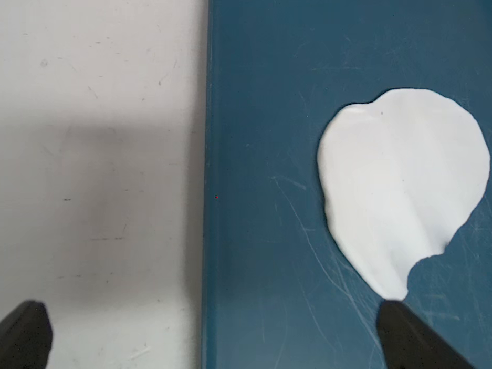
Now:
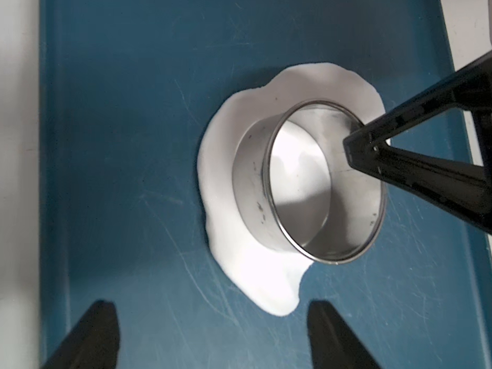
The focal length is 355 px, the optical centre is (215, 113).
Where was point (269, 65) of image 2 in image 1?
[375, 87]
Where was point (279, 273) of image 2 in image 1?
[388, 263]
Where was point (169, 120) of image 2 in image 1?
[295, 122]
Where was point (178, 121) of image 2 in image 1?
[301, 123]
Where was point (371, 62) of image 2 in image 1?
[466, 94]
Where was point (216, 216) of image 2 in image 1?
[334, 201]
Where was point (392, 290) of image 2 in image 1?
out of view
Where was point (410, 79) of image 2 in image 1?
out of view
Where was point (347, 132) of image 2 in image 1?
moved
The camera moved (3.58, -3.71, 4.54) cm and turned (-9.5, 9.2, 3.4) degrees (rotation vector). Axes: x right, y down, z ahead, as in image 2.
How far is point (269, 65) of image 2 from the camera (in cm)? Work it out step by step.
In image 1: (375, 87)
Lens distortion: small
With the camera's turn undone = (375, 87) rotated by (9.5, -9.2, -3.4) degrees = (310, 22)
Parallax in y = 22 − 65 = -43 px
Pixels from centre = 22 − 113 = -91 px
Depth = (focal length × move down − pixels from centre × move ahead) ÷ parallax = (355 × (-3.71) − (-91) × 4.54) ÷ (-43) = (-1317.05 − (-413.14)) ÷ (-43) = -903.91 ÷ (-43) = 21.0 cm
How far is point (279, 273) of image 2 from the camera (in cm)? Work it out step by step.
In image 1: (388, 263)
Lens distortion: small, but non-square pixels can throw off triangulation
Depth by eye ≈ 18.0 cm
